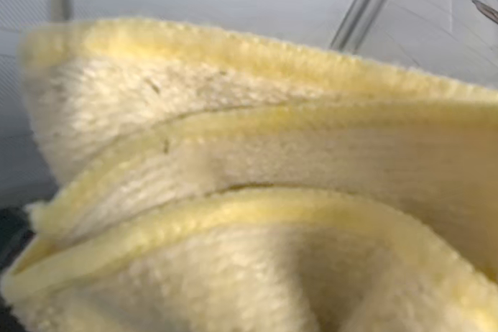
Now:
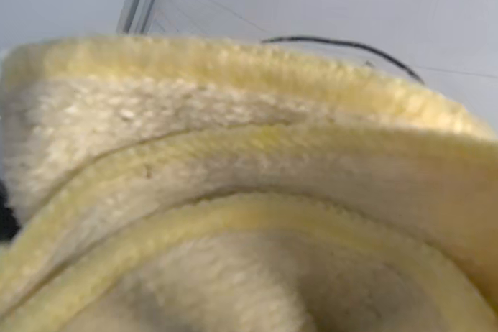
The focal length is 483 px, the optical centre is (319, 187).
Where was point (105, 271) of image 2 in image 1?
moved
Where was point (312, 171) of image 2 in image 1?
moved
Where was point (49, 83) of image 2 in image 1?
moved
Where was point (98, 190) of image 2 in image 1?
moved
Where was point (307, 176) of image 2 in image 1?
moved
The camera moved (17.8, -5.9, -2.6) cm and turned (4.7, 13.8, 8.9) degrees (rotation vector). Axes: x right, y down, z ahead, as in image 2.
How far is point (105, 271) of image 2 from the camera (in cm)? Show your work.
Same point in image 1: it moved, so can't triangulate
Estimated depth ≈ 7.2 cm
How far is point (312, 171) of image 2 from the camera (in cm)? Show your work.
Same point in image 1: it moved, so can't triangulate
Estimated depth ≈ 7.2 cm
